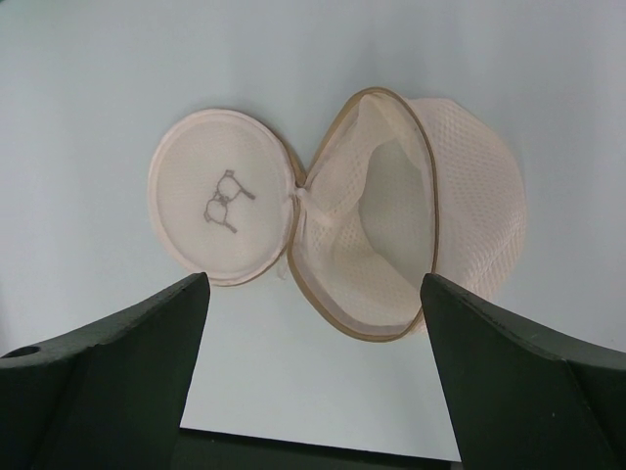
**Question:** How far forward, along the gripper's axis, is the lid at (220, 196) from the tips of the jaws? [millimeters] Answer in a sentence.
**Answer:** The gripper's remaining advance to be level with the lid at (220, 196) is 175mm.

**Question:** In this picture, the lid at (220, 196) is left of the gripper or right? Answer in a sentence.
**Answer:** The side of the gripper that the lid at (220, 196) is on is the left.

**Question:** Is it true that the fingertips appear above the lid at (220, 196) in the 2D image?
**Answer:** No.

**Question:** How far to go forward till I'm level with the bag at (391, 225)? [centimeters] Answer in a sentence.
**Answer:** In the pointing direction, the distance still to close between the jaws and the bag at (391, 225) is 12.1cm.

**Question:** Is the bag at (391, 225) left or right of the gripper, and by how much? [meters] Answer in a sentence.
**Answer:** Centering the tool tip on the bag at (391, 225) calls for a sideways translation of 0.061m right.

